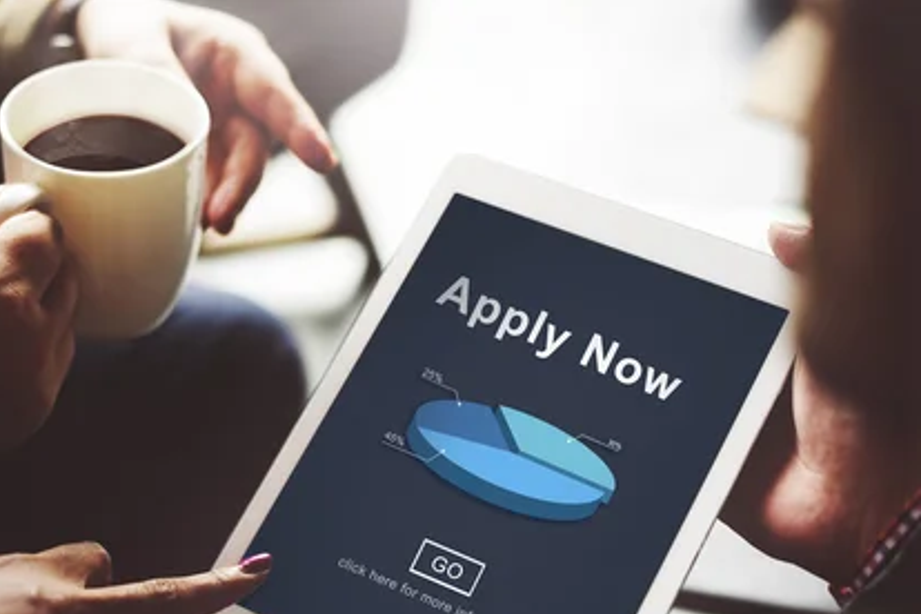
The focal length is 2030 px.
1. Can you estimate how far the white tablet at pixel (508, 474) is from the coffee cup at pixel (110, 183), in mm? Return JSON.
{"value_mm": 190}
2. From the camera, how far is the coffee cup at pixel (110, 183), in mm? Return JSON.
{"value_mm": 782}
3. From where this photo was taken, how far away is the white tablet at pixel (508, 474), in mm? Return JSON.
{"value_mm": 776}
